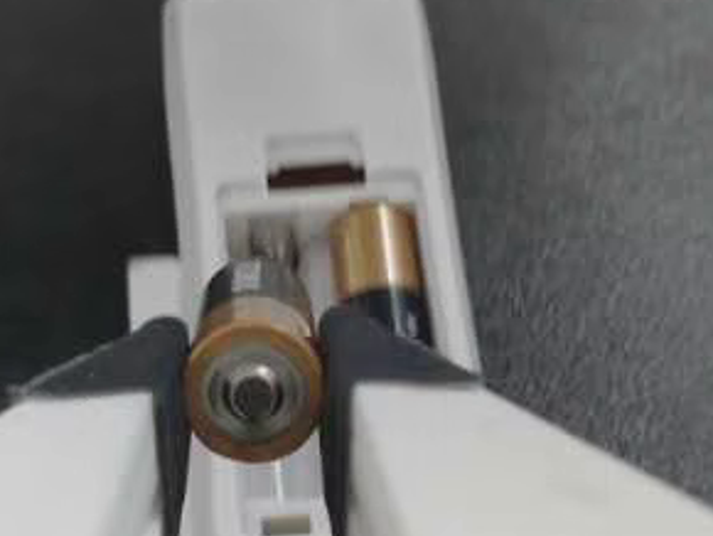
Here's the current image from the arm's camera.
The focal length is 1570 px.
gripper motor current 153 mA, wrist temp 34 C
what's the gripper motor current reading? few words 153 mA
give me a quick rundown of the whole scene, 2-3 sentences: A gripper with black fingertips is holding a battery with a copper-coloured end over a white plastic device. A second battery, copper and black, sits in the device's compartment on the right. The surface underneath is dark grey to black.
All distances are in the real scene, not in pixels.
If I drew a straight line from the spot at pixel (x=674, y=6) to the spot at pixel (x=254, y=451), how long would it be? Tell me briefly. Straight line: 8.3 in.
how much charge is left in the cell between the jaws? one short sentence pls Can't tell its remaining charge from a photo.
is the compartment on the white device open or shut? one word Open
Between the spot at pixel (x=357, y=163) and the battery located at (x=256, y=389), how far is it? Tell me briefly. Just about 5.4 in.
